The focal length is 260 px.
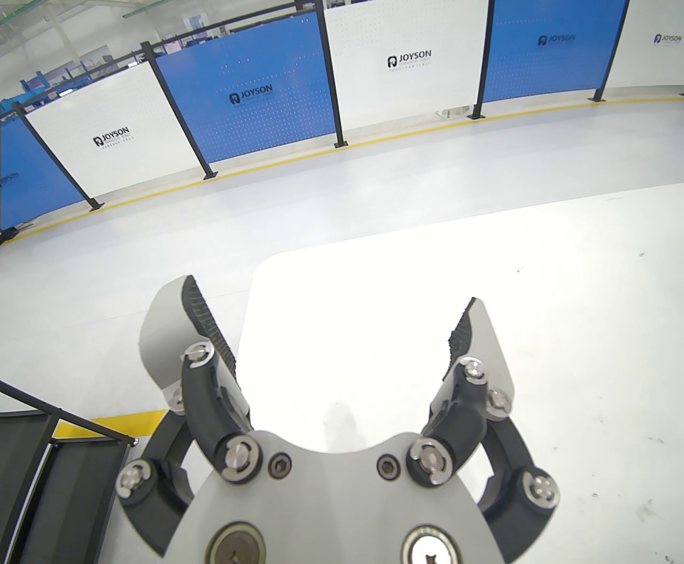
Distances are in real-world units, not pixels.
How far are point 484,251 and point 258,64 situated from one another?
268.6cm

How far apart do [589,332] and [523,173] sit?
209.5 centimetres

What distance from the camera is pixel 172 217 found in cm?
225.2

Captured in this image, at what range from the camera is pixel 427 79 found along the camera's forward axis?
2.315 m

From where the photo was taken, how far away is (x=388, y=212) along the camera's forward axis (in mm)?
1749

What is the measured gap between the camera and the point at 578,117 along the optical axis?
2.287 metres

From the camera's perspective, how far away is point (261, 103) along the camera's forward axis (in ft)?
7.554

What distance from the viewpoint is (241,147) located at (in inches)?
100.61

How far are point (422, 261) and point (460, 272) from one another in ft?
0.169

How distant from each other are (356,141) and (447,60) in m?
1.066

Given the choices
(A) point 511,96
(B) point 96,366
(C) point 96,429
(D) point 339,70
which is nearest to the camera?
(C) point 96,429

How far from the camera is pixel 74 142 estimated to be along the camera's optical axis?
2.246 meters

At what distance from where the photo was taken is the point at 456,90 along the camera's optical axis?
240.8cm

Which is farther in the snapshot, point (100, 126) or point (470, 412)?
point (100, 126)

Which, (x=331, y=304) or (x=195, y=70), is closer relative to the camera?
(x=331, y=304)

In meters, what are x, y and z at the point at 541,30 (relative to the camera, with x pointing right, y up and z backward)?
(1.903, 2.373, -2.043)

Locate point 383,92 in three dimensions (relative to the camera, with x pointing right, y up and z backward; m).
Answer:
(0.483, 1.873, -2.357)

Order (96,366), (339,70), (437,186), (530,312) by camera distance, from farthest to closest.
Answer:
(339,70) → (437,186) → (96,366) → (530,312)

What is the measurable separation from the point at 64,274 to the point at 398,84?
3.376 metres

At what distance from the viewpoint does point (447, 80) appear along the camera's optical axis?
2.337 meters

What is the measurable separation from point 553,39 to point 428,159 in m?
1.762

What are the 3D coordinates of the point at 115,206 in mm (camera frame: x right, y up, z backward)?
(-2361, 891, -2648)

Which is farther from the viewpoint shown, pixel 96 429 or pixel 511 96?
pixel 511 96
